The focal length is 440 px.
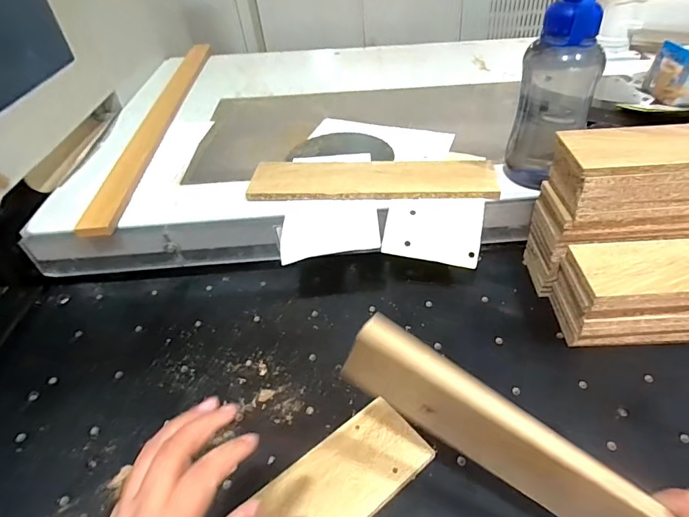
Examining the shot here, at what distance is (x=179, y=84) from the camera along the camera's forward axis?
3.208 feet

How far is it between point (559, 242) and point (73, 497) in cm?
61.2

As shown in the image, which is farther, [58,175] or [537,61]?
[58,175]

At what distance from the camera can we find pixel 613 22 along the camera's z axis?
35.48 inches

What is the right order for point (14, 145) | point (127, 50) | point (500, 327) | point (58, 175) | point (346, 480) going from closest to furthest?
point (346, 480)
point (500, 327)
point (14, 145)
point (58, 175)
point (127, 50)

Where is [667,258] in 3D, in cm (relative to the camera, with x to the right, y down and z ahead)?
(38.7, 0.0, 49.1)

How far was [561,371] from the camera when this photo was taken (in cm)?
52.4

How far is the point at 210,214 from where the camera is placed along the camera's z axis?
2.131ft

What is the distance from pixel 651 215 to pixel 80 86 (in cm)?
90.2

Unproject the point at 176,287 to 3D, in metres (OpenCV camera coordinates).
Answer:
(-0.255, 0.044, 0.704)

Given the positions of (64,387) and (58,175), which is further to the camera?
(58,175)

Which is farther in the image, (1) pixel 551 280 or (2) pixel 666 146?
(1) pixel 551 280

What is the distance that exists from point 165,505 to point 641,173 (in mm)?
532

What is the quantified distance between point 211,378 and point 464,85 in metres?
0.754

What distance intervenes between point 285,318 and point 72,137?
508 mm

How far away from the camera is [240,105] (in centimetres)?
90.1

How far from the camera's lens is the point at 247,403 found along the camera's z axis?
53.5 cm

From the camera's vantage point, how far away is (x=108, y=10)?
87.8cm

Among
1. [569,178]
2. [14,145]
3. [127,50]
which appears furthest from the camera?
[127,50]

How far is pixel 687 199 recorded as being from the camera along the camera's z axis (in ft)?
1.578

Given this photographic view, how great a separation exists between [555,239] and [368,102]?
49.5 centimetres

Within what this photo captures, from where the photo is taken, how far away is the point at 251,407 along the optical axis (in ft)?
1.749

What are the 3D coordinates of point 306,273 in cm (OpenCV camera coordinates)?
(-5.6, 2.3, 68.4)
